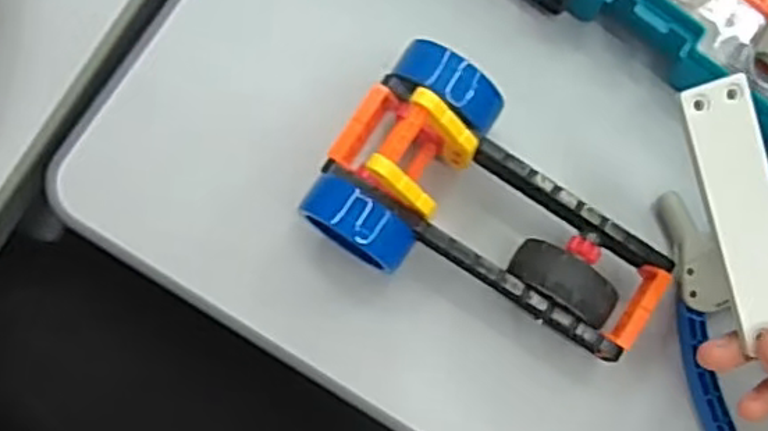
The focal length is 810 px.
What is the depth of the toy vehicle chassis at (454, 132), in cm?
35.0
